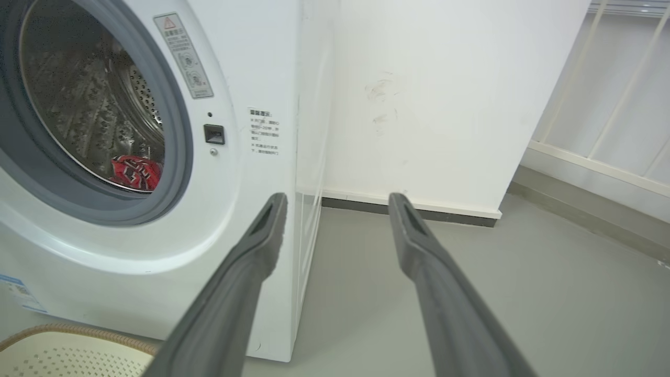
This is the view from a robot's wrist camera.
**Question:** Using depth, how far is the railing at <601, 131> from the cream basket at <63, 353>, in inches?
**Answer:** 75.1 inches.

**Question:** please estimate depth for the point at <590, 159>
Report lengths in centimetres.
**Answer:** 117.7 centimetres.

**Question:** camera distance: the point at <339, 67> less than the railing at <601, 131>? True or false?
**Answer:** True.

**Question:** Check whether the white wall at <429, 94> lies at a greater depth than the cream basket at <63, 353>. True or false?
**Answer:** True.

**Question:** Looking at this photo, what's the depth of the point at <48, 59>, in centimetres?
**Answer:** 46.5 centimetres.

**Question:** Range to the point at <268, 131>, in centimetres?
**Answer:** 27.6 centimetres.

